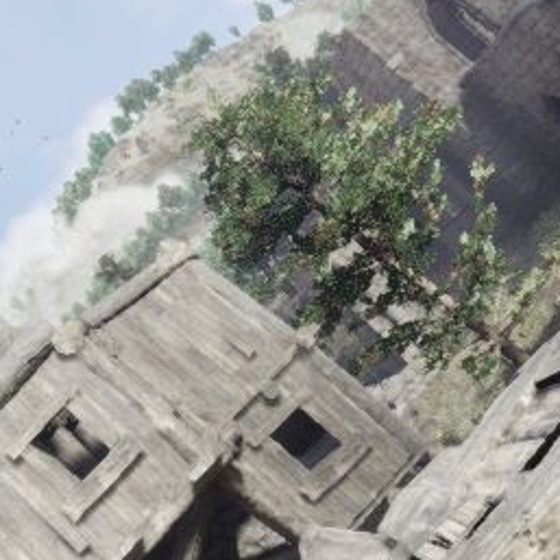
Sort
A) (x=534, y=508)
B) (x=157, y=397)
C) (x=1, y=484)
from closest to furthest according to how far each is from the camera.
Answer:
(x=534, y=508), (x=1, y=484), (x=157, y=397)

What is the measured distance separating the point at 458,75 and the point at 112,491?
71.9 feet

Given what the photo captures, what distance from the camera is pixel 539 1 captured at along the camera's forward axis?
20.6m

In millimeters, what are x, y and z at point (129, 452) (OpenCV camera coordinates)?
(-2101, 2369, 9366)

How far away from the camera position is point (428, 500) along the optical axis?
477cm

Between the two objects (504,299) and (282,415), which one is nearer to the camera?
(282,415)

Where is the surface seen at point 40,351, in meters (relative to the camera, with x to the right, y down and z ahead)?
(-3.46, 1.04, 9.64)

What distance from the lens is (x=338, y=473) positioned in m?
11.8

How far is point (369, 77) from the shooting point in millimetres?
28023

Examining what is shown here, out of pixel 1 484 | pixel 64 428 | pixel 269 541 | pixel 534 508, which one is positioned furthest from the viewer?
pixel 64 428

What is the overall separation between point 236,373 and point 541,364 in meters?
7.17

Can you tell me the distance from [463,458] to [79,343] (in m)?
6.14

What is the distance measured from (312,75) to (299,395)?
54266 mm

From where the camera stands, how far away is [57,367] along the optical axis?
31.6 feet

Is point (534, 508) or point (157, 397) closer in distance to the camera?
point (534, 508)

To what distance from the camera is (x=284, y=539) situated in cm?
1145

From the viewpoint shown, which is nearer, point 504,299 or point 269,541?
point 269,541

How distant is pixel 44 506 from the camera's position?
923 cm

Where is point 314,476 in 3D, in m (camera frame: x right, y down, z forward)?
(0.52, 3.29, 11.75)

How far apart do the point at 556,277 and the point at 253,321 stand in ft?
40.3

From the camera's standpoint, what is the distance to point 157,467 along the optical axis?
9.45 m

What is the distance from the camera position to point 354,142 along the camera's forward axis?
14.9m

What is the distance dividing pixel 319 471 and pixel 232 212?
584 cm
